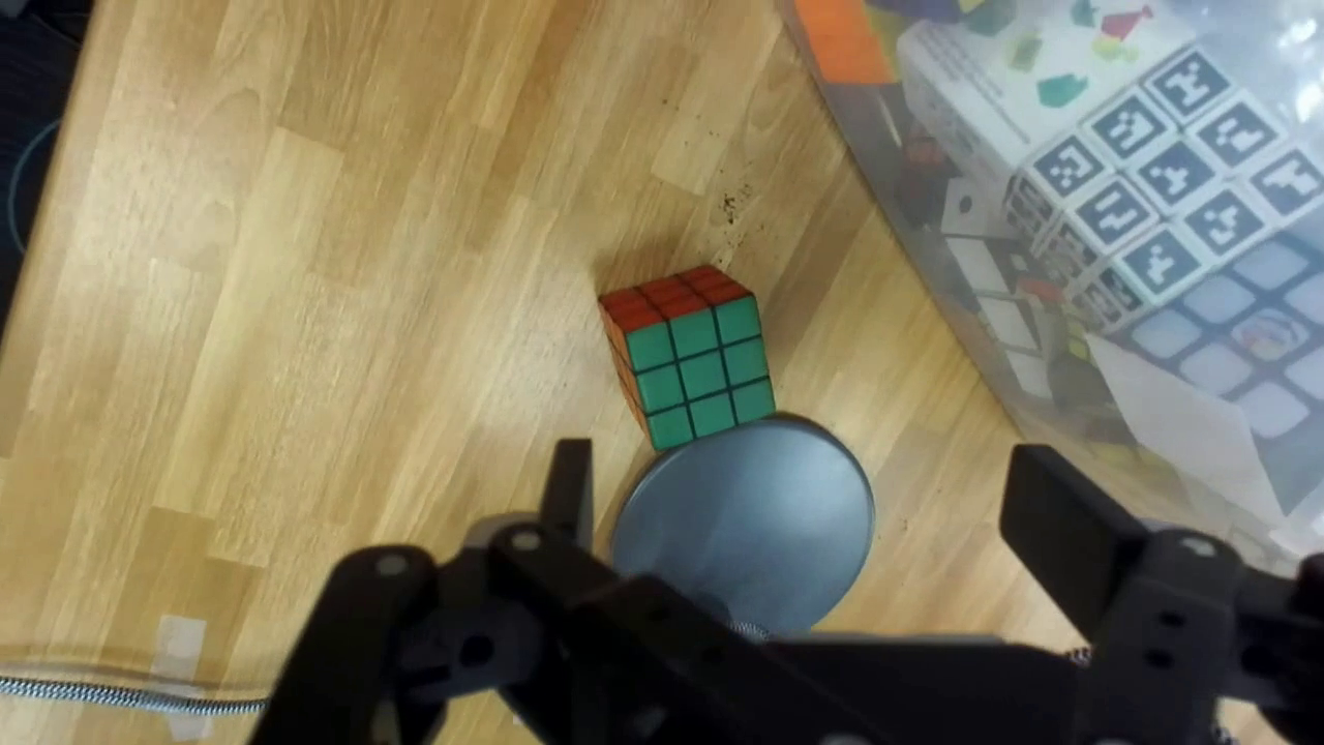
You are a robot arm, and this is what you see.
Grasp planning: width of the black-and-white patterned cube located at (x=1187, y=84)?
1.9 cm
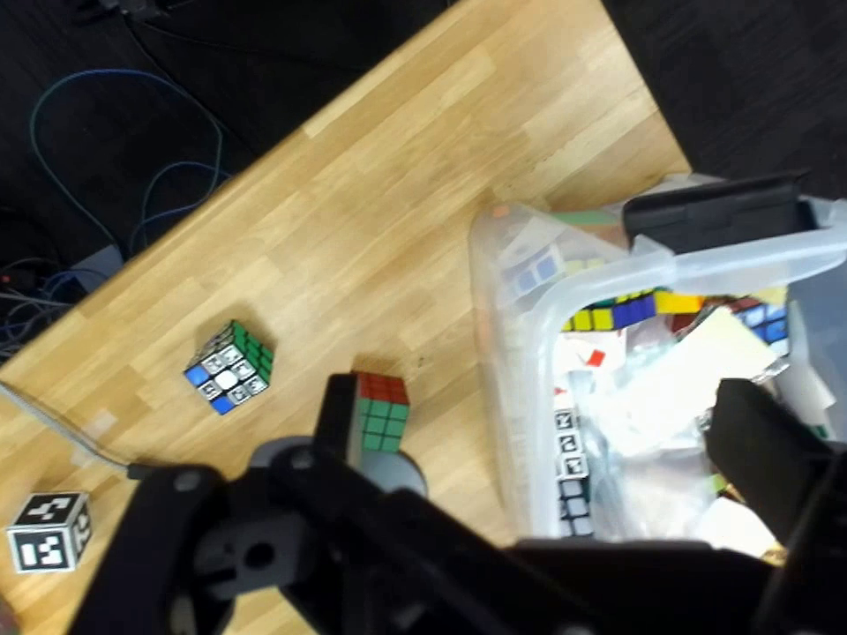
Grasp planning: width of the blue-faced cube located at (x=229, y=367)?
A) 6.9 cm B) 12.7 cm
A) 6.9 cm
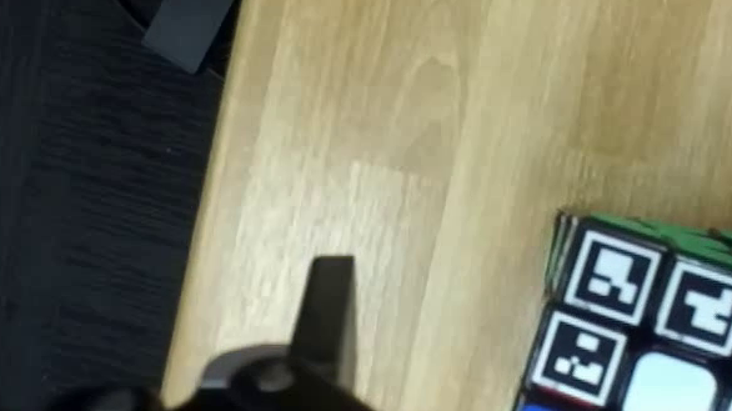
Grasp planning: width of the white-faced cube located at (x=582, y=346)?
1.3 cm
